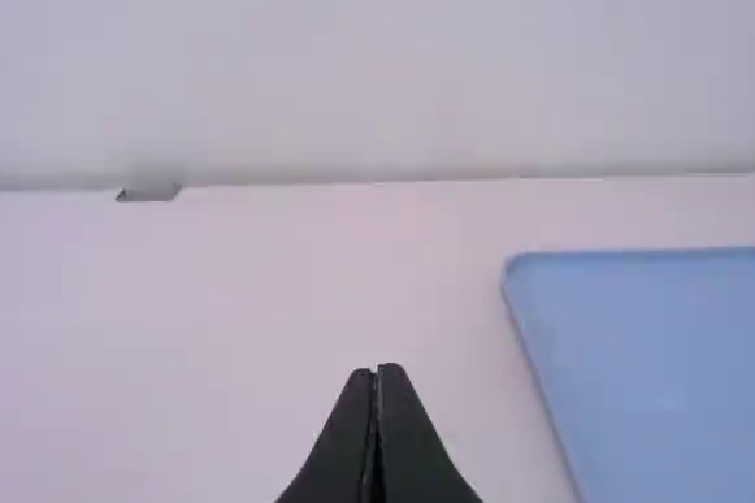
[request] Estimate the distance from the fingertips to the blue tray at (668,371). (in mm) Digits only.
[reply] 319
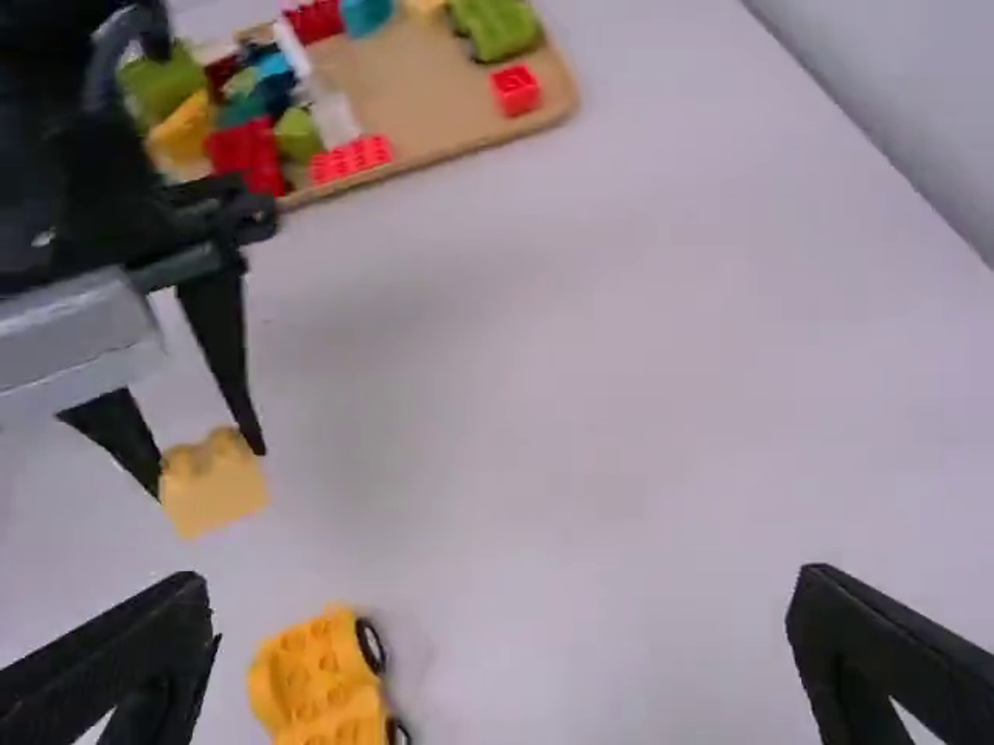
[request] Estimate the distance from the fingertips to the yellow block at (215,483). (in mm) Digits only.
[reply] 151
